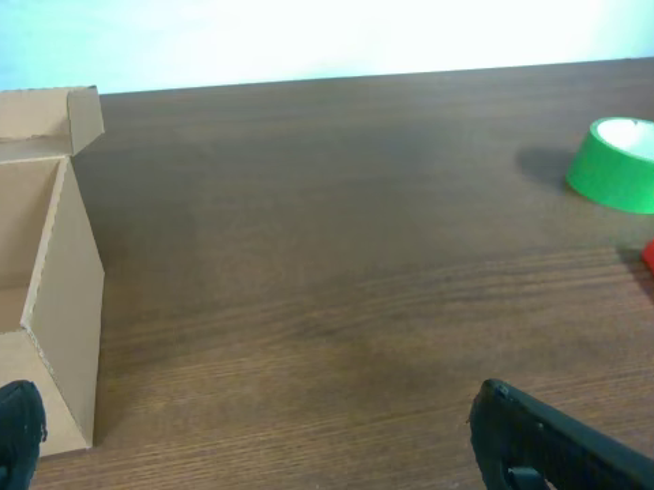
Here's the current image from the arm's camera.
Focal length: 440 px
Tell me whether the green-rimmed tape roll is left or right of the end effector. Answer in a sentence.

From the hand's current position, the green-rimmed tape roll is to the right.

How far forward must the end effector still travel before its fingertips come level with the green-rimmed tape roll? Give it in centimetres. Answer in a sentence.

Along where the gripper points, the separation between its tips and the green-rimmed tape roll is 29.4 cm.

